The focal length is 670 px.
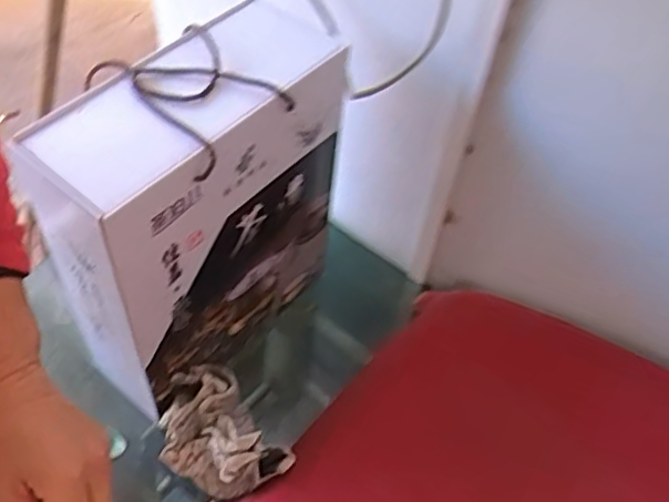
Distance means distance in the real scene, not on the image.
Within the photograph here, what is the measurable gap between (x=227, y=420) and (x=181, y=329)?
0.352ft

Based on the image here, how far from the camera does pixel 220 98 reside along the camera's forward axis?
567 mm

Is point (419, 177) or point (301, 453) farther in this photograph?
point (419, 177)

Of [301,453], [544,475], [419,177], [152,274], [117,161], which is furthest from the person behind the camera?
[419,177]

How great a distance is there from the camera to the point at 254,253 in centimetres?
71.6

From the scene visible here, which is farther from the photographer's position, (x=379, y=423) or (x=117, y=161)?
(x=379, y=423)

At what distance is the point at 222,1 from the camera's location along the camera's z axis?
0.85m

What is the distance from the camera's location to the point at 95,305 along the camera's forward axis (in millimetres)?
643

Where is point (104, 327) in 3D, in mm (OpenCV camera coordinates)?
(-234, 78, 666)

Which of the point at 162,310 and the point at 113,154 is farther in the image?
the point at 162,310

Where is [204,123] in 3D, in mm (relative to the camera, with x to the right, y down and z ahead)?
(-109, -106, 543)

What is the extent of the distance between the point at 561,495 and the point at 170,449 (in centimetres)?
37.7

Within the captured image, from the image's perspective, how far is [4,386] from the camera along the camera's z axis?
395 mm

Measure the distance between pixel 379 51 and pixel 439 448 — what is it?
16.79 inches

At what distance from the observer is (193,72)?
58.1cm

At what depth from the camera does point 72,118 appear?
1.813 ft

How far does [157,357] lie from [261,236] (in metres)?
0.17

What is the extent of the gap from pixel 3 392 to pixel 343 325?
2.088 ft

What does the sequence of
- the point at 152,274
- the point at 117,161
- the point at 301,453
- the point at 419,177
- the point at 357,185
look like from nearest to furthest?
1. the point at 117,161
2. the point at 152,274
3. the point at 301,453
4. the point at 419,177
5. the point at 357,185

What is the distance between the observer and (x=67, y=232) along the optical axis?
1.822 ft

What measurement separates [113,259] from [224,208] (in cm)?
12.6

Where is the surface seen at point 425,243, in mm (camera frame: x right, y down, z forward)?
(118, -11, 888)

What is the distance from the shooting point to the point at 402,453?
70.1 cm
